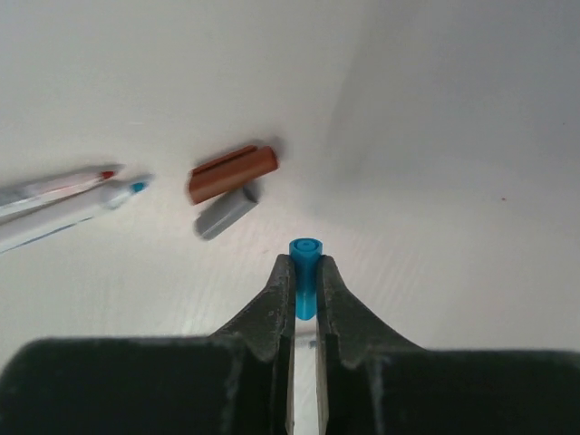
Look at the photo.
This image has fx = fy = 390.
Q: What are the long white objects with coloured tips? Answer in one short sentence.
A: They look like marker pens.
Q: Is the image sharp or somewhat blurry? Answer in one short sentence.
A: The image is somewhat blurry.
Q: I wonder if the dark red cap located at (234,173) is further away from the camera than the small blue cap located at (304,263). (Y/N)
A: Y.
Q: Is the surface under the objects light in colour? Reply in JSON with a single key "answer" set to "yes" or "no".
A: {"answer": "yes"}
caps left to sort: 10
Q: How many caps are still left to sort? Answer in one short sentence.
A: There are 10 caps left to sort.
